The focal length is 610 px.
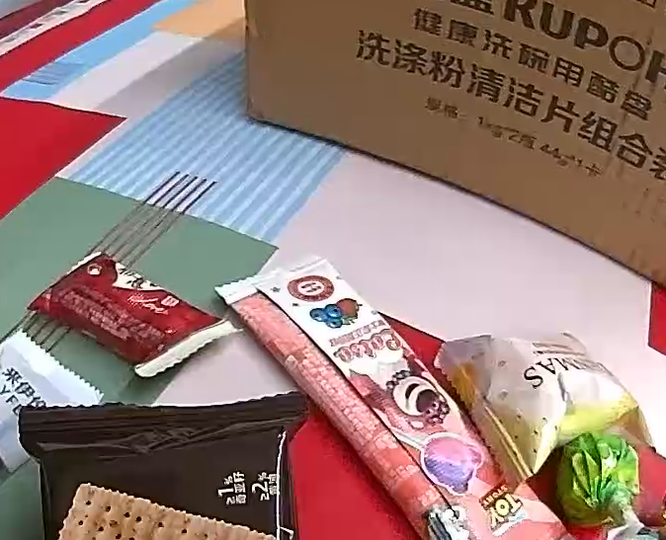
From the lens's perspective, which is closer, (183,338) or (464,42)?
(183,338)

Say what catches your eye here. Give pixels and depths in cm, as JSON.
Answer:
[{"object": "cardboard box", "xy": [543, 51], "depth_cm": 20.2}]

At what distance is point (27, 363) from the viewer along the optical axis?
0.493 ft

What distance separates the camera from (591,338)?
0.684 ft

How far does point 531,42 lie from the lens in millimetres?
202

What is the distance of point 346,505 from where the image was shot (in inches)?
5.90

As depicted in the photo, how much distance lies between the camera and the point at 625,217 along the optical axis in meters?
0.225

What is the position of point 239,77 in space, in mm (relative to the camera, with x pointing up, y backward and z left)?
(108, -325, 45)

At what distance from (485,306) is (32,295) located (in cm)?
15.8

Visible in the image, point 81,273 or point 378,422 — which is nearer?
point 378,422

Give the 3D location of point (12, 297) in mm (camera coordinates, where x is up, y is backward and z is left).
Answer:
(-6, -192, 110)

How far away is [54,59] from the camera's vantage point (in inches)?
13.53

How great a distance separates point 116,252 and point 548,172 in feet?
0.552

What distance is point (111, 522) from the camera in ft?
0.319

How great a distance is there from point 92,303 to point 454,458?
112 mm

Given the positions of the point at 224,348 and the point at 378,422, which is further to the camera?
the point at 224,348

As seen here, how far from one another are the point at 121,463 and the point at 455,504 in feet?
0.276

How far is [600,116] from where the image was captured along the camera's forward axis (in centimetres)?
20.6
